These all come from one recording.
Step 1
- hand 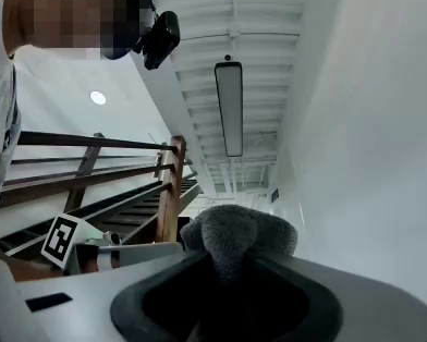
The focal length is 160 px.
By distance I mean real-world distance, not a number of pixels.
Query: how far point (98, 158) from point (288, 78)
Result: 2.78 m.
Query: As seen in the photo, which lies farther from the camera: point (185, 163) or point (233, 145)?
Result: Point (185, 163).
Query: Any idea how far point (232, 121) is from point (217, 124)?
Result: 0.56 m.
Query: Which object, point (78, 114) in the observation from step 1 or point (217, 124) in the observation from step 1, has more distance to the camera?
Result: Point (78, 114) in the observation from step 1.
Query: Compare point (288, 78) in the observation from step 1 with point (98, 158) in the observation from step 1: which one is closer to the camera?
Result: Point (288, 78) in the observation from step 1.
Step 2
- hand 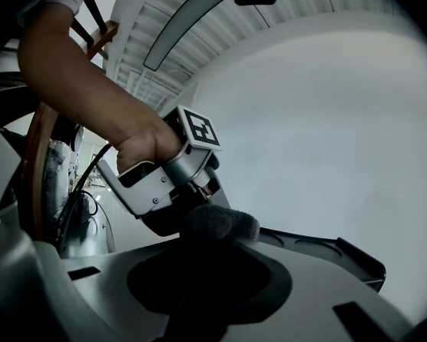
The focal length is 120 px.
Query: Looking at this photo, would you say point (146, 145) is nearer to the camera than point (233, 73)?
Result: Yes.
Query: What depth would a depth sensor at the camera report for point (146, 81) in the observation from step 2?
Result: 1.48 m.
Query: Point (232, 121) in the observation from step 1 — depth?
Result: 1.56 m.
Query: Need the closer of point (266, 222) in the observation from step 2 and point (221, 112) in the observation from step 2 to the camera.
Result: Point (266, 222) in the observation from step 2.
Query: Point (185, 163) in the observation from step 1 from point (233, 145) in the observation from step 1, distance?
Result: 0.81 m.
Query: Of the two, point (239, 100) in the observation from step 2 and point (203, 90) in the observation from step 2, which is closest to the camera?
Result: Point (239, 100) in the observation from step 2.
